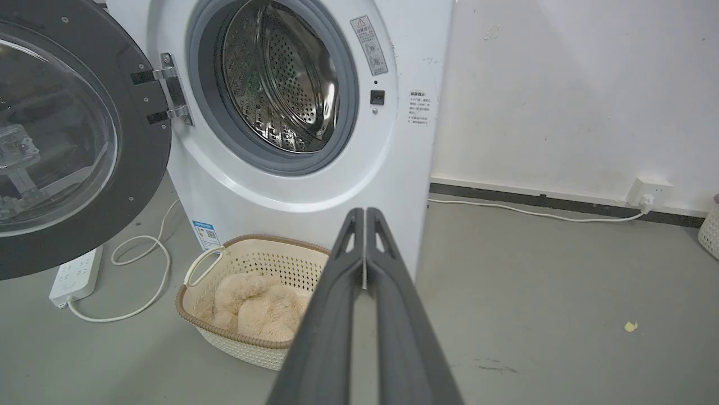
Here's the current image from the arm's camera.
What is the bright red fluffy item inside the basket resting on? The fluffy item is beige, not red; it rests on the bottom of the basket.
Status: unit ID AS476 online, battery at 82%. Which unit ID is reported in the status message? AS476
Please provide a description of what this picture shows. A front-loading washing machine stands with its door open against a white wall, with a basket holding a fluffy beige item on the grey floor before it and a gripper in the foreground.
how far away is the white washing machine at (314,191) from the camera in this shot 0.58 m from the camera.
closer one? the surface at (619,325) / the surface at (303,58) I'd say the surface at (619,325).
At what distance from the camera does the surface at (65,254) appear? 0.46 m, roughly.
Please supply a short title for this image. Open Washing Machine and Laundry Basket
